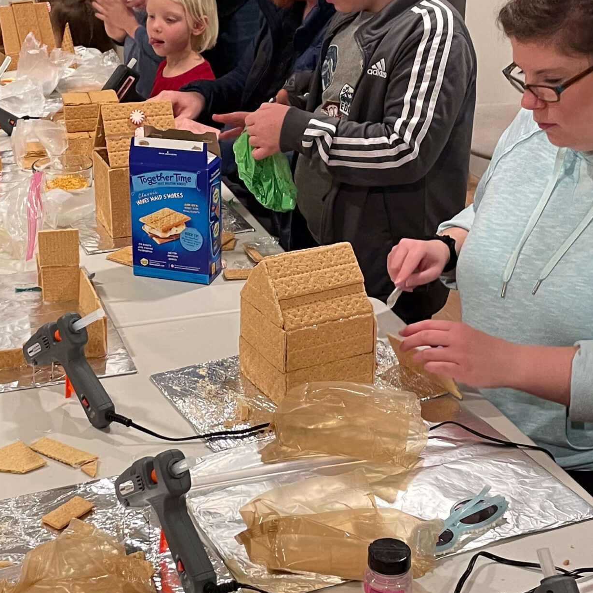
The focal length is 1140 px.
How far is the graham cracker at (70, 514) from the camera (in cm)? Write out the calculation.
Edge pixels: (44, 527), (89, 500)
True span ~ 7.2 cm
Apparent span = sqrt((89 - 44)**2 + (527 - 500)**2) = 52 px
Depth = focal length * true span / apparent span = 1140 * 7.2 / 52 = 157.8 cm
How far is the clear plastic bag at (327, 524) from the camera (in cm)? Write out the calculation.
Edge pixels: (239, 511), (439, 534)
True span ~ 25.8 cm
Apparent span = sqrt((439 - 239)**2 + (534 - 511)**2) = 201 px
Depth = focal length * true span / apparent span = 1140 * 25.8 / 201 = 146.3 cm
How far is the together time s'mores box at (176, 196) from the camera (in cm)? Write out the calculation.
Edge pixels: (171, 130), (171, 279)
True span ~ 29.9 cm
Apparent span = 279 - 130 = 149 px
Depth = focal length * true span / apparent span = 1140 * 29.9 / 149 = 228.8 cm
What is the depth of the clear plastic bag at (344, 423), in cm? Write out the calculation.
Edge pixels: (272, 421), (427, 426)
True span ~ 23.1 cm
Apparent span = sqrt((427 - 272)**2 + (426 - 421)**2) = 155 px
Depth = focal length * true span / apparent span = 1140 * 23.1 / 155 = 169.9 cm
